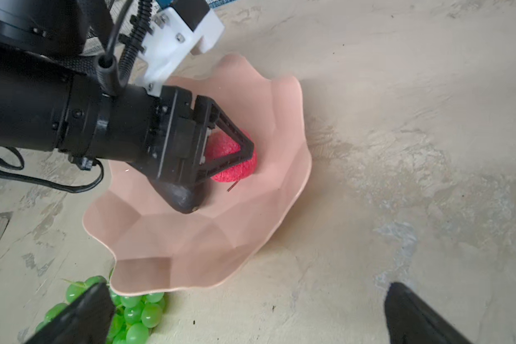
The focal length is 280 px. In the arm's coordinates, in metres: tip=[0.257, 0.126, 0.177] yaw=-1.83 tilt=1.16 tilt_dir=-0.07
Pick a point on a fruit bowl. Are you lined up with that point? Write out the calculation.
Fruit bowl: at (173, 250)
Where the gripper would land if lowered straight down: (331, 340)
Offset right in the picture ≈ -0.137 m
Offset up in the picture ≈ 0.073 m
Picture right, in the arm's axes = (cos(yaw), sin(yaw)) = (cos(-1.83), sin(-1.83)) = (-0.256, -0.967)
Picture up, in the arm's axes = (-sin(yaw), cos(yaw)) = (0.967, -0.256)
Move = offset right · picture right + offset up · picture up = -0.137 · (-0.256, -0.967) + 0.073 · (0.967, -0.256) = (0.106, 0.114) m
New position = tip + move = (0.257, 0.126) + (0.106, 0.114) = (0.363, 0.240) m
Length of the move = √(0.106² + 0.114²) = 0.156 m
Lined up (within 0.02 m)? 0.156 ≥ 0.02, so no
